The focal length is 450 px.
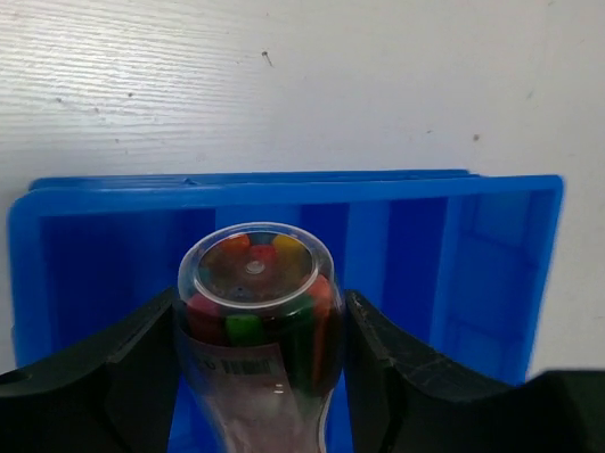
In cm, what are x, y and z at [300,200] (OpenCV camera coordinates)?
(-0.1, -1.2, 22.1)

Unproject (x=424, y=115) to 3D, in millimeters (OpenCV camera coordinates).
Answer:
(94, -86, 354)

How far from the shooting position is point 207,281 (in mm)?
120

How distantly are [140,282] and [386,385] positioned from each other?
0.725 ft

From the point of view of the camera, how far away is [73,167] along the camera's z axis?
241mm

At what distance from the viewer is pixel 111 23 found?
0.24 m

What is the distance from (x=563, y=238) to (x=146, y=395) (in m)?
0.49

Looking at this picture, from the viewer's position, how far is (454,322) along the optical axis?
41.5 centimetres

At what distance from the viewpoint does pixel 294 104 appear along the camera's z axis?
0.30m

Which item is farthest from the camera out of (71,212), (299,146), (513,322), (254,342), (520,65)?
(520,65)

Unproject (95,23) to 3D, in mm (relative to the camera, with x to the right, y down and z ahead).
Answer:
(-109, -107, 232)

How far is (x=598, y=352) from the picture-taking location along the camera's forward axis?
22.81 inches

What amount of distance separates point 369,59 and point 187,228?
0.17 metres

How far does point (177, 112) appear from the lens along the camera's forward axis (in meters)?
0.26

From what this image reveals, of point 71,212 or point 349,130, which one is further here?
point 349,130

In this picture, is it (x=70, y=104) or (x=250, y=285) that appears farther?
(x=70, y=104)

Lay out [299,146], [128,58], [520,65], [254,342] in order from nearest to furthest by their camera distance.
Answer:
[254,342] < [128,58] < [299,146] < [520,65]

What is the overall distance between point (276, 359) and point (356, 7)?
0.27m

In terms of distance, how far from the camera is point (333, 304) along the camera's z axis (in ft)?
0.39

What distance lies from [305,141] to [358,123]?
0.04 m

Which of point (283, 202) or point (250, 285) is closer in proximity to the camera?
point (250, 285)

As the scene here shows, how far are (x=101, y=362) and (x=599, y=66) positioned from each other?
0.52m

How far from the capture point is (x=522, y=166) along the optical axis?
0.42 metres
